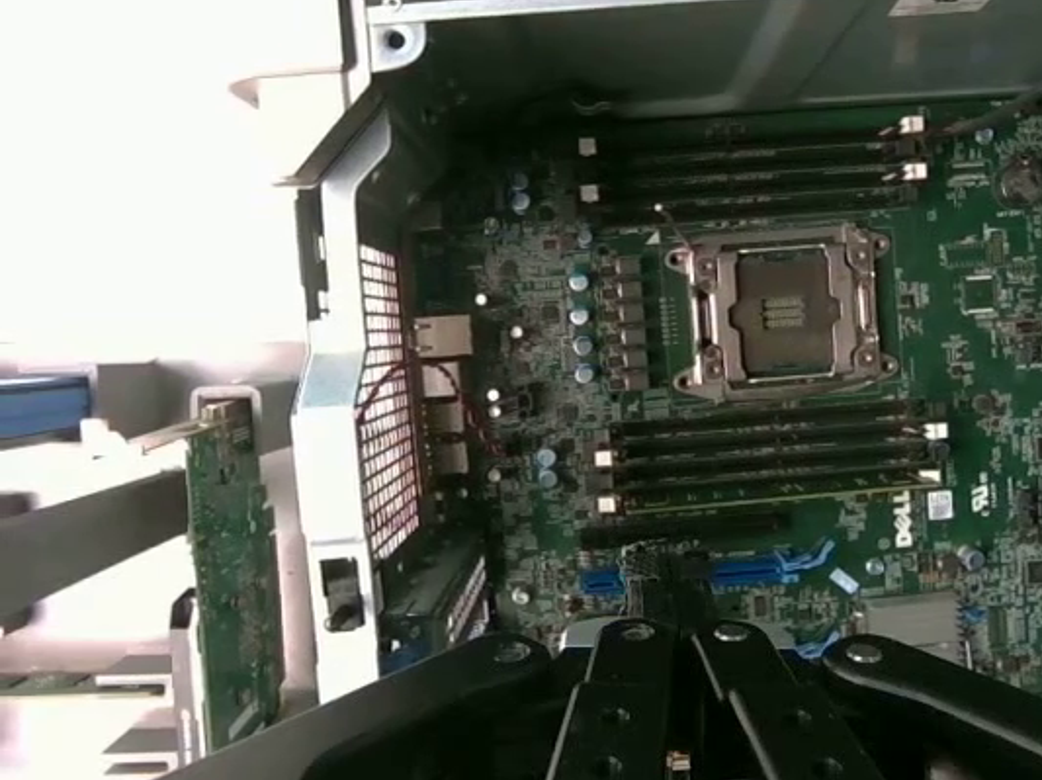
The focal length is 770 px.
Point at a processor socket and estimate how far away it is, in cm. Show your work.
Location: (784, 300)
Edge pixels: (692, 319), (874, 307)
Size in the image = √((874 - 692)² + (319 - 307)²) = 182 px
Actual size ≈ 8.3 cm
Depth = focal length × actual size / size in the image = 770 × 8.3 / 182 = 35.1 cm
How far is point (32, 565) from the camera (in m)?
0.256
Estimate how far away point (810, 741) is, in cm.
8.1
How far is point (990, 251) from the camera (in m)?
0.351
